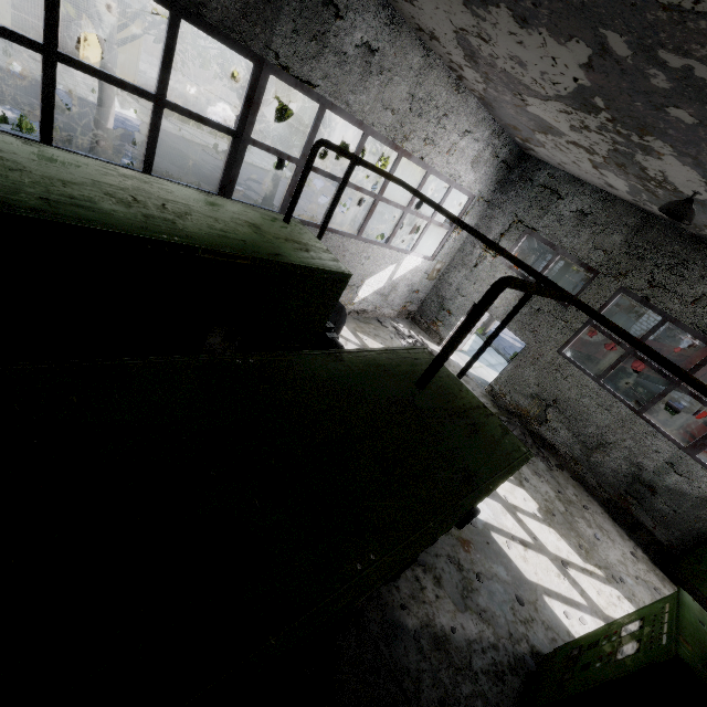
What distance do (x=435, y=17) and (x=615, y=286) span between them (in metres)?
8.27

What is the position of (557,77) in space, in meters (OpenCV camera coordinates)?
(3.06, -4.14, 5.31)

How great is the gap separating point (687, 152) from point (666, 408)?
2797 cm

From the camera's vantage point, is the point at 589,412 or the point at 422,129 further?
the point at 589,412

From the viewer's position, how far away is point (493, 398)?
1259 centimetres

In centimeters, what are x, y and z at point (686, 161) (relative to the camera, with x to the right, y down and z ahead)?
(511, -294, 543)

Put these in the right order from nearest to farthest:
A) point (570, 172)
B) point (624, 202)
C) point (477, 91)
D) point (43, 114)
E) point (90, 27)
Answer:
point (43, 114) < point (477, 91) < point (624, 202) < point (570, 172) < point (90, 27)

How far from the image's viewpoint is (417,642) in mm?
4926

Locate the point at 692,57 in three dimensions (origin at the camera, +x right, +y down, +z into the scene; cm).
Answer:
(319, -279, 333)

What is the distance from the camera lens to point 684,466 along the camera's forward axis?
362 inches

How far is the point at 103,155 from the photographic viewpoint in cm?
1023

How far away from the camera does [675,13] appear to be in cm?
297

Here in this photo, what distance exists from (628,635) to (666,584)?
259 inches

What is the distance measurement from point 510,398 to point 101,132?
48.7 ft

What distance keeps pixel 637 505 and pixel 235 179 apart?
13169 mm

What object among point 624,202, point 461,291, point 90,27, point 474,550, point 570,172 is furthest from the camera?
point 90,27

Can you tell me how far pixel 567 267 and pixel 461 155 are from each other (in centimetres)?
1933

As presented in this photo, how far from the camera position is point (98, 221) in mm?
3650

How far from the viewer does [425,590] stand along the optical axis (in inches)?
220

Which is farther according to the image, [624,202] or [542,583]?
[624,202]

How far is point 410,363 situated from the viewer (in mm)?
4566

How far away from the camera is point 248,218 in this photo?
19.2ft

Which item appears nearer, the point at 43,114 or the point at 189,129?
the point at 43,114
